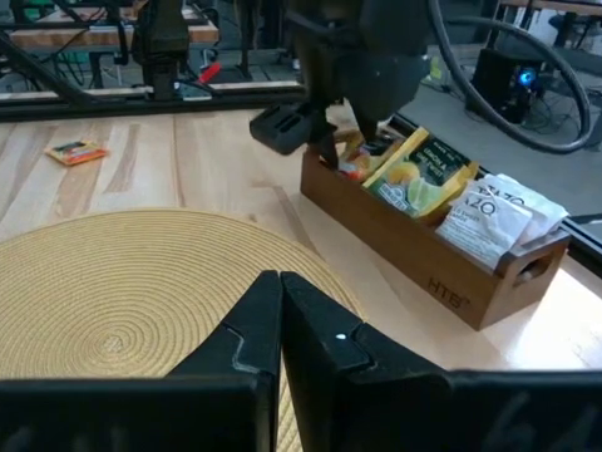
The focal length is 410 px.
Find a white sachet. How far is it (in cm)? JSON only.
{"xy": [484, 225], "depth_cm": 28.0}
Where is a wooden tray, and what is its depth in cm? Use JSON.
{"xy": [484, 295], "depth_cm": 28.2}
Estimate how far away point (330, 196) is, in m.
0.42
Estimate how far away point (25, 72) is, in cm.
65.0
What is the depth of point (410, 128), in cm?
64.1
